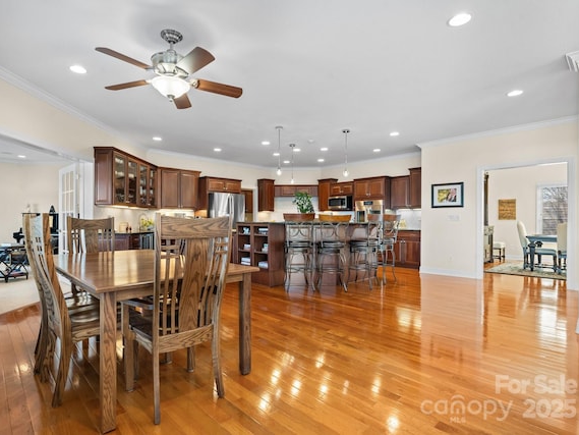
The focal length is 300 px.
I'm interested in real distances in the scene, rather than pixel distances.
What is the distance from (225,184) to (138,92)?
4.01 meters

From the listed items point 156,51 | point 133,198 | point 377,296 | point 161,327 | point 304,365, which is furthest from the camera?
point 133,198

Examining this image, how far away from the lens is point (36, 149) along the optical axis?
3.78 meters

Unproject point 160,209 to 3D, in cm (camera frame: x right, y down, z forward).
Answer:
(-288, -18, 652)

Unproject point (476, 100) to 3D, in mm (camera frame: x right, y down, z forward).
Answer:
(2453, -1542, 4091)

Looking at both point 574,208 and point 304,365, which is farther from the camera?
point 574,208

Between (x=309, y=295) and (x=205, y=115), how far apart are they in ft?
10.2

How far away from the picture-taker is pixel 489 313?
142 inches

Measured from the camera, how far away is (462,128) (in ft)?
17.5

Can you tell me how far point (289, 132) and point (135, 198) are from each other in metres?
3.08

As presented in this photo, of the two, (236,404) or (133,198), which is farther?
(133,198)

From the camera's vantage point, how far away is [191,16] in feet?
7.36

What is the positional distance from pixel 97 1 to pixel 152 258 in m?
1.95

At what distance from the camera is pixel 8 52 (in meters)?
2.69

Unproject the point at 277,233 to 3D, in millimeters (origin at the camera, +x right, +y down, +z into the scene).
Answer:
(-210, 263, 4859)

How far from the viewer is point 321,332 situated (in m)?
2.91

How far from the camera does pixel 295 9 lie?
221 cm

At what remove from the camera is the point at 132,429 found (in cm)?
151

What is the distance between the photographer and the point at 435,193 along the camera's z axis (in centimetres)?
619

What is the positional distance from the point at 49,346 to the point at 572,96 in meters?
6.12

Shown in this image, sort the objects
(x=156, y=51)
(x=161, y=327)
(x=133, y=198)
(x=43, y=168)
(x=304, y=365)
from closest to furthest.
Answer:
(x=161, y=327) < (x=304, y=365) < (x=156, y=51) < (x=133, y=198) < (x=43, y=168)

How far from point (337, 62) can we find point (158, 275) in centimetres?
263

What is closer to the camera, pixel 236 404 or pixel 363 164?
pixel 236 404
